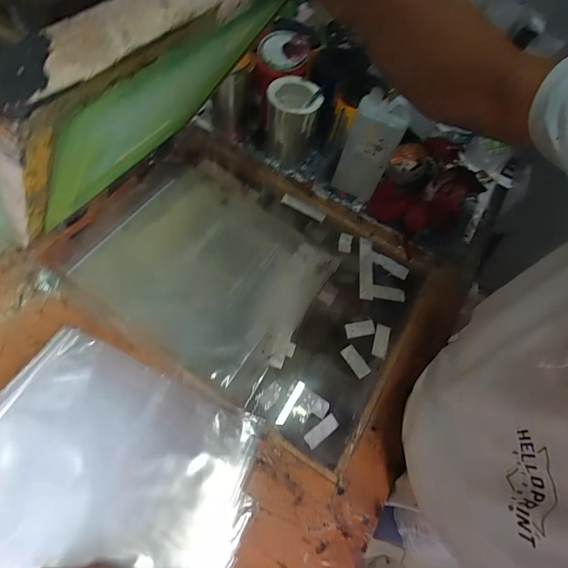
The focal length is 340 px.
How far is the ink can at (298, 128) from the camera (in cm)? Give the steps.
Edges: (302, 77), (274, 160)
Real size ≈ 19.1 cm
Size in the image = √((302 - 274)² + (160 - 77)²) = 88 px
Depth = focal length · real size / size in the image = 340 · 19.1 / 88 = 73.8 cm
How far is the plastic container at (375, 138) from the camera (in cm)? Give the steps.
Edges: (398, 95), (351, 197)
Real size ≈ 22.9 cm
Size in the image = √((398 - 351)² + (197 - 95)²) = 112 px
Depth = focal length · real size / size in the image = 340 · 22.9 / 112 = 69.5 cm
